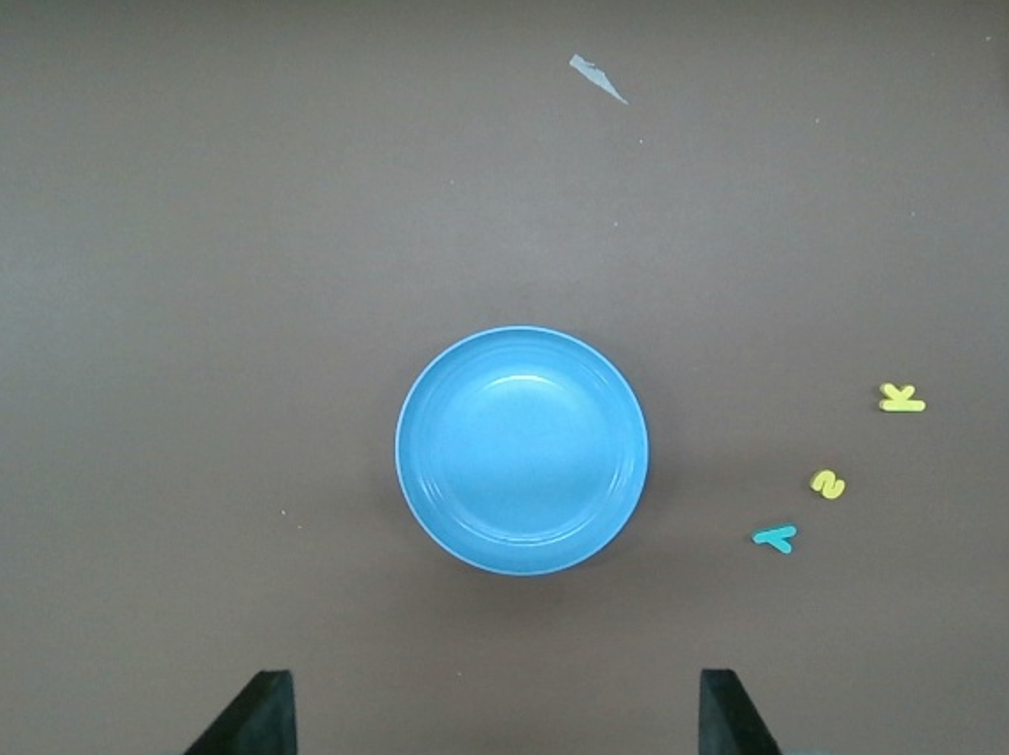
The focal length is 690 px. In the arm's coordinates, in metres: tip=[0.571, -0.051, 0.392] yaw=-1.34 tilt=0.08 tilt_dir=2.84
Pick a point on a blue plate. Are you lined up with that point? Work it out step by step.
Blue plate: at (520, 435)
Spot straight below the gripper: (549, 428)
Offset right in the image ≈ -0.023 m
Offset up in the image ≈ -0.005 m
Image right, in the arm's axes = (cos(yaw), sin(yaw)) = (cos(-1.34), sin(-1.34)) = (0.229, -0.973)
Image up, in the arm's axes = (-sin(yaw), cos(yaw)) = (0.973, 0.229)
Move = offset right · image right + offset up · image up = -0.023 · (0.229, -0.973) + (-0.005) · (0.973, 0.229) = (-0.010, 0.021) m
Goal = tip + move = (0.571, -0.051) + (-0.010, 0.021) = (0.561, -0.030) m
Length of the move = √((-0.010)² + 0.021²) = 0.023 m
Lined up (within 0.02 m)? 0.023 ≥ 0.02, so no
